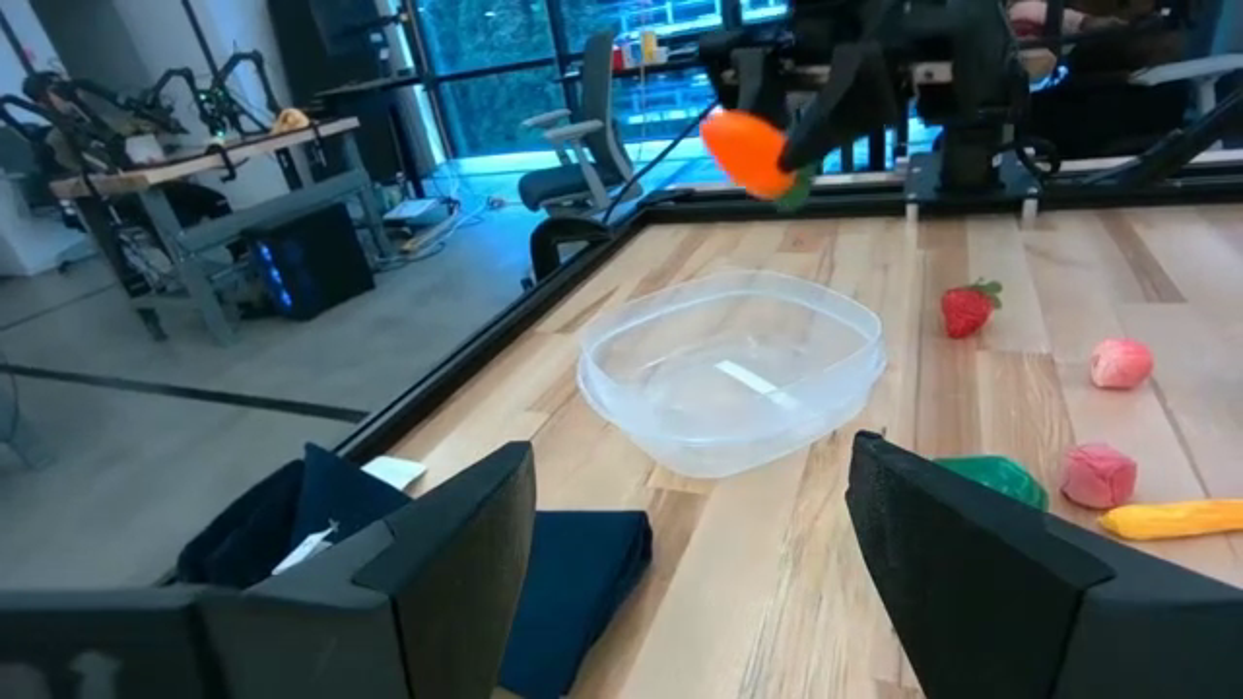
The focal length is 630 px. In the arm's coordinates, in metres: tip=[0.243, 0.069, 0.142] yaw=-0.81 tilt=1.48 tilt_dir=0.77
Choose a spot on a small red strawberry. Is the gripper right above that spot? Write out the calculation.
Small red strawberry: pixel (968, 301)
Going straight down, the gripper lands: below the picture
Error right in the picture ≈ 0.207 m
Error up in the picture ≈ 0.312 m
Picture right, in the arm's axes = (cos(yaw), sin(yaw)) = (cos(-0.81), sin(-0.81)) = (0.689, -0.724)
Picture up, in the arm's axes = (-sin(yaw), cos(yaw)) = (0.724, 0.689)
Move = error right × picture right + error up × picture up = 0.207 × (0.689, -0.724) + 0.312 × (0.724, 0.689) = (0.369, 0.065) m
Target = tip + move = (0.243, 0.069) + (0.369, 0.065) = (0.612, 0.134) m
Length of the move = √(0.369² + 0.065²) = 0.375 m
Lined up (within 0.02 m)? 0.375 ≥ 0.02, so no
